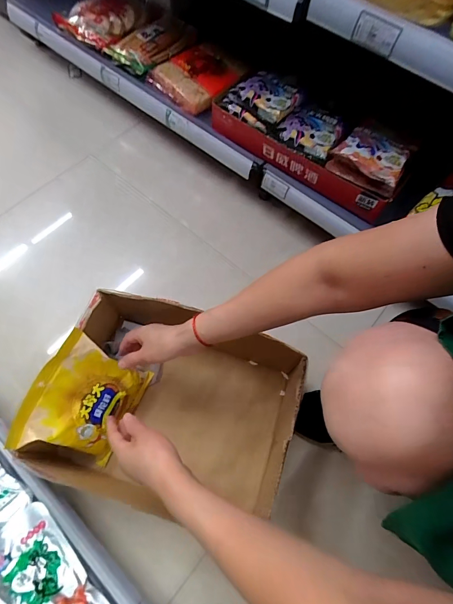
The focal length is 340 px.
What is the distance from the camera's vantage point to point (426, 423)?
237 millimetres

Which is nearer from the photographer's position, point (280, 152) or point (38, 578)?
point (38, 578)

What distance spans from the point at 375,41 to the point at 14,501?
788 mm

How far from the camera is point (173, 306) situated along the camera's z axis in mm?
553

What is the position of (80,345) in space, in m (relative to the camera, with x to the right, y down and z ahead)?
(-0.219, 0.065, 0.507)

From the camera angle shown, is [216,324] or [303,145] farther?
[303,145]

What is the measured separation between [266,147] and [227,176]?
0.19 m

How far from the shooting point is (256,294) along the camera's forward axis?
0.41 metres

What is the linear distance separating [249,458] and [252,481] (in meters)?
0.04

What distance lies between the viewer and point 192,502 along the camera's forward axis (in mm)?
312

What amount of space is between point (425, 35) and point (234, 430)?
0.68 m

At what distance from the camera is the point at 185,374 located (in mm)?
641

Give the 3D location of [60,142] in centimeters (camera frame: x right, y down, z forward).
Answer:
(-67.7, -64.7, 137.8)

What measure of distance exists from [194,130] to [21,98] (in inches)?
35.77

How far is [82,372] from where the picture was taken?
1.712ft

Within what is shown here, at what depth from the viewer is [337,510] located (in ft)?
1.86

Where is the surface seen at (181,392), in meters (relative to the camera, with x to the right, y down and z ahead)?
(-0.085, 0.169, 0.633)

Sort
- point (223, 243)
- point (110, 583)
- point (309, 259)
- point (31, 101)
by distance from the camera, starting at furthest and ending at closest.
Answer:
1. point (31, 101)
2. point (223, 243)
3. point (110, 583)
4. point (309, 259)

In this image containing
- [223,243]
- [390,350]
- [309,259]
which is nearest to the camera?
[390,350]

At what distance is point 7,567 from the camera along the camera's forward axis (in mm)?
395

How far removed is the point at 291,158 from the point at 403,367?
1.756 ft

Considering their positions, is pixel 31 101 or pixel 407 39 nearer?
pixel 407 39

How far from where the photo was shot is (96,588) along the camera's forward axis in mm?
407
